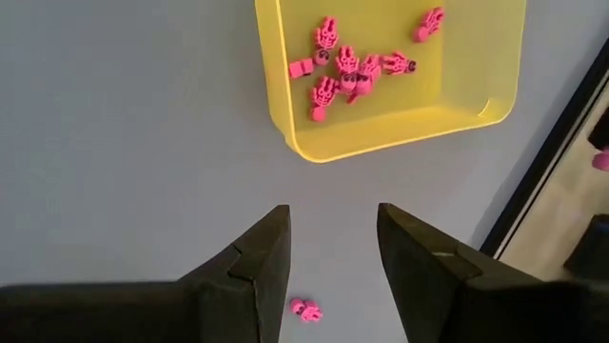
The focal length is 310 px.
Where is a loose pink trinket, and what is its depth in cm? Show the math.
Pixel: (304, 310)
Edges: (290, 309), (320, 309)
Apparent size = 320 - 290 = 30 px
True size: about 2.9 cm
Distance = focal length * true size / apparent size = 310 * 2.9 / 30 = 30.0 cm
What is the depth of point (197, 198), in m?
0.231
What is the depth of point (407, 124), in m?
0.245
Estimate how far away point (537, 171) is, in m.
0.367
